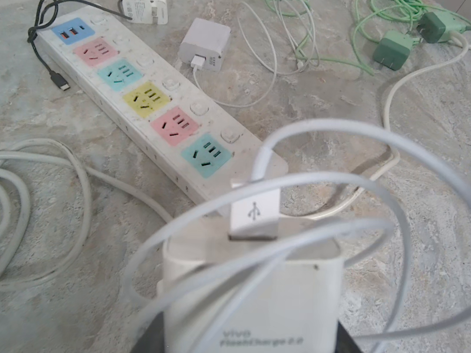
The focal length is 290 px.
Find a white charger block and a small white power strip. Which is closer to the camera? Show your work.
White charger block: pixel (206, 39), depth ~ 35.2 cm
Small white power strip: pixel (200, 146), depth ~ 26.6 cm
Depths: 26.6 < 35.2
Closer: small white power strip
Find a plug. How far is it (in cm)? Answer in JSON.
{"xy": [438, 23], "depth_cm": 44.4}
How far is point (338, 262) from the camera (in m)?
0.071
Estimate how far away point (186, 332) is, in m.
0.071
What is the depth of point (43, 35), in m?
0.315
